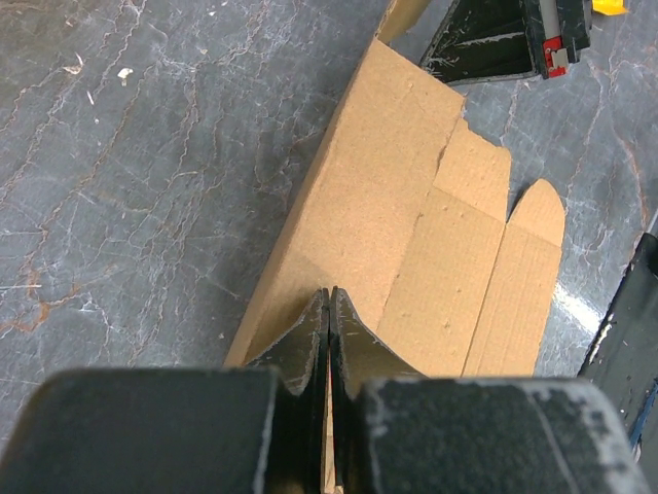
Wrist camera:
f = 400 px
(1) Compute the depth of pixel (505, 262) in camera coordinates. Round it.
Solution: 28 centimeters
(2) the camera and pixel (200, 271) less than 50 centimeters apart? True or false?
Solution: true
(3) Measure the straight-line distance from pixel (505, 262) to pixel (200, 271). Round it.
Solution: 20 centimeters
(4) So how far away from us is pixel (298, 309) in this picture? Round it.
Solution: 15 centimeters
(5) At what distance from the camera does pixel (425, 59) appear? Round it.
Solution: 25 centimeters
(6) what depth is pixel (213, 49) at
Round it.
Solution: 24 centimeters
